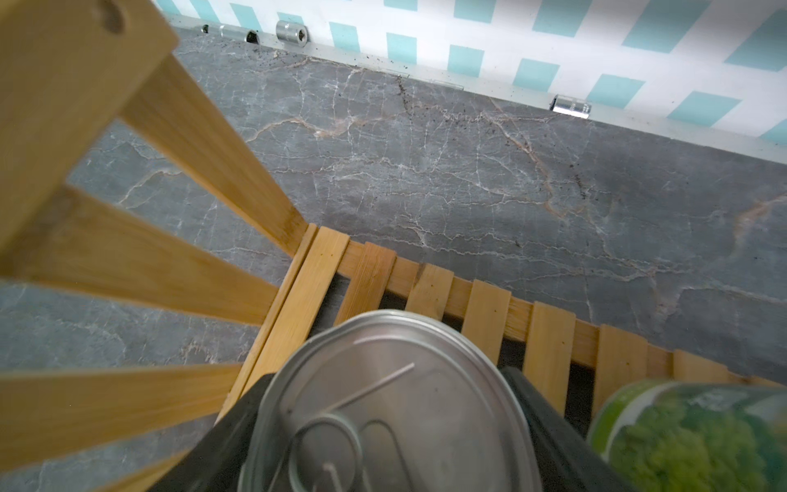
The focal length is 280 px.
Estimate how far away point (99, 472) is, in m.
0.15
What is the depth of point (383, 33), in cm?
25.6
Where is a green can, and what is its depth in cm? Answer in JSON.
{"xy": [681, 436], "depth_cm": 8.0}
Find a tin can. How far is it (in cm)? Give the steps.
Position in the image: (389, 408)
Edges: (261, 400), (515, 400)
Span in the image = 515 - 261 = 254 px
Physical span ≈ 6.9 cm
Depth = focal length * physical span / span in the image = 280 * 6.9 / 254 = 7.6 cm
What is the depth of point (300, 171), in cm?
20.8
